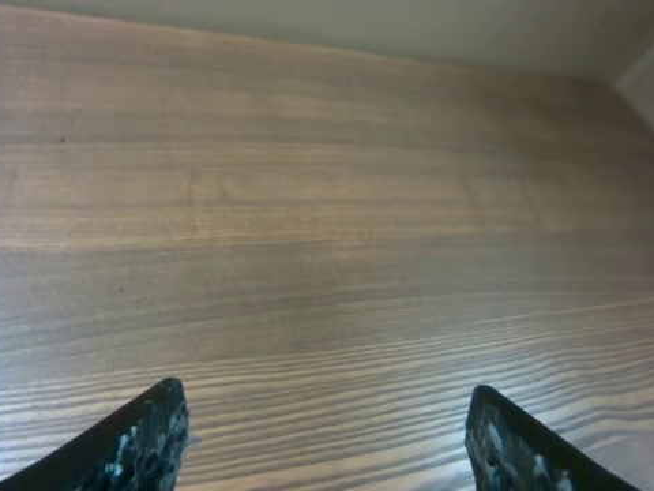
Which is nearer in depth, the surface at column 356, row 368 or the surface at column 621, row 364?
surface at column 356, row 368
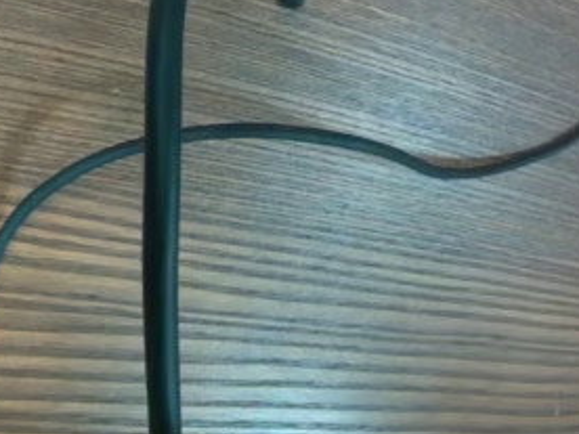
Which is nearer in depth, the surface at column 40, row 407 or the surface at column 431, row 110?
surface at column 40, row 407
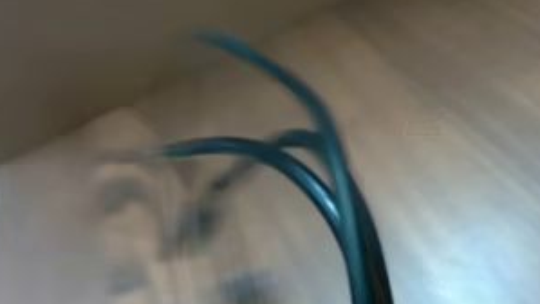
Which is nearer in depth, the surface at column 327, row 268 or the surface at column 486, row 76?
surface at column 327, row 268
